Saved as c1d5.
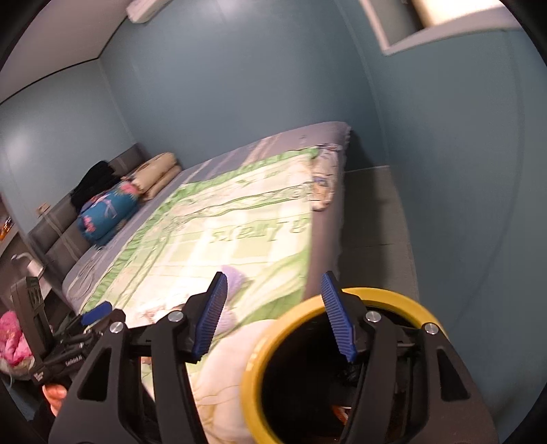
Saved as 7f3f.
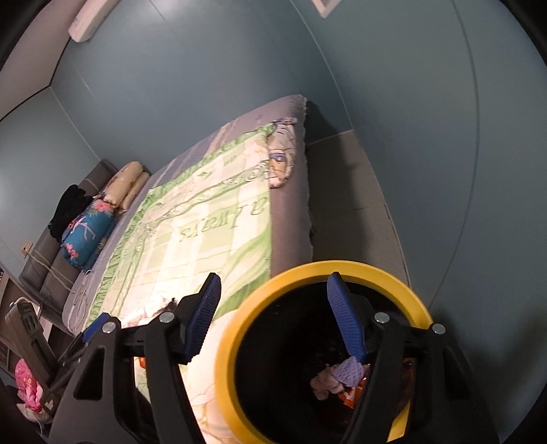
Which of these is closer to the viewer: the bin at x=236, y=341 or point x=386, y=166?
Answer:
the bin at x=236, y=341
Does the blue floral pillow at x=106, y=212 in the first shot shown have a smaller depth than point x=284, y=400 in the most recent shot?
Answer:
no
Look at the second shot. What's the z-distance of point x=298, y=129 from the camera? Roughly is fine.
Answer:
about 1.0 m
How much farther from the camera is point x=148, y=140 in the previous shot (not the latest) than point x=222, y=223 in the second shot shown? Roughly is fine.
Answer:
1.6 m
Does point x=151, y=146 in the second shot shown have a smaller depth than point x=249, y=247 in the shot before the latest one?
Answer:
no
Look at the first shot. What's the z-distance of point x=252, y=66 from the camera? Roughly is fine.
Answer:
about 1.3 m
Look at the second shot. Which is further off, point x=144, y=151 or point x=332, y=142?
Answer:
point x=144, y=151
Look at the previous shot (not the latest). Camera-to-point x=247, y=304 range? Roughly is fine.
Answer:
about 0.4 m
